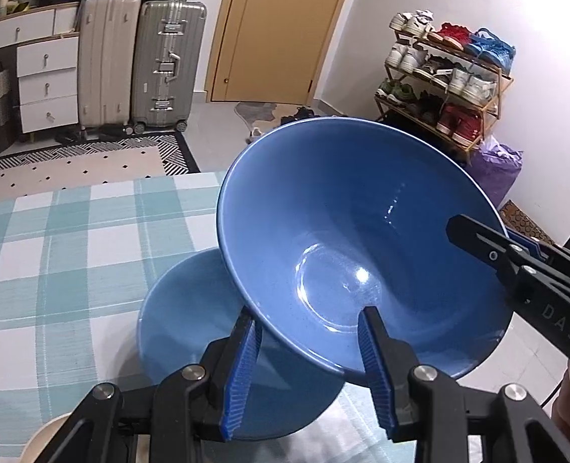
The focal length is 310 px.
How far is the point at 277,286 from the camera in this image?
0.17 metres

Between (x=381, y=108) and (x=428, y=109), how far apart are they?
0.49 metres

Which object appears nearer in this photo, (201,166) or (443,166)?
(443,166)

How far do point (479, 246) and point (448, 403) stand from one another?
0.11 meters

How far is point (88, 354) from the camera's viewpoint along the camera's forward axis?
31.1 cm

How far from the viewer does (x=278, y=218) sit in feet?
0.62

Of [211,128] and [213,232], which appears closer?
[213,232]

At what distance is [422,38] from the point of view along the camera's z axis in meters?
1.59

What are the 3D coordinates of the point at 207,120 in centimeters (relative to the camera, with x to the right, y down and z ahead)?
(-62.8, -88.4, 228.4)

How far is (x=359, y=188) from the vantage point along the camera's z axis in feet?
0.70

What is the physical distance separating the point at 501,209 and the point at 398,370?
2.11 m

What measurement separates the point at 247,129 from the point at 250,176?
89.23 inches

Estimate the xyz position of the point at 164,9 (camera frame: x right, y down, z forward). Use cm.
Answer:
(-73.8, -129.9, 135.2)

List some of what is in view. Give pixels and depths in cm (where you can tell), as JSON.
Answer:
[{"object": "large blue bowl", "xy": [357, 240], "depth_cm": 21.0}, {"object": "teal checked cloth", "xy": [41, 270]}]

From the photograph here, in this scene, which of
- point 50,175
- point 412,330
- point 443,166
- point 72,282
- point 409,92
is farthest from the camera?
point 409,92

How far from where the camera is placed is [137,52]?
4.869 ft

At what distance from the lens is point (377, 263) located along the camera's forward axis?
0.20 metres

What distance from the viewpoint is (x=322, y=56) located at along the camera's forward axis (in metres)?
2.69
